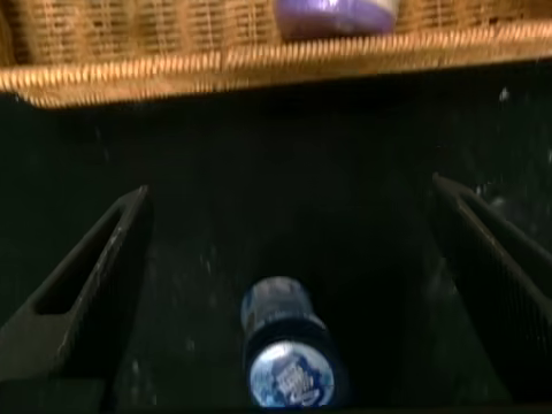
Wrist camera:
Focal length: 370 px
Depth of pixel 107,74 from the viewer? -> ~16.2cm.
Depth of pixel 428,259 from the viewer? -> ~26.7cm.
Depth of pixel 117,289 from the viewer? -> ~8.9cm.
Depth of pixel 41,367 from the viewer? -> ~6.2cm.
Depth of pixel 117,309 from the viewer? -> ~9.0cm.
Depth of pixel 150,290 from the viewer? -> ~24.7cm.
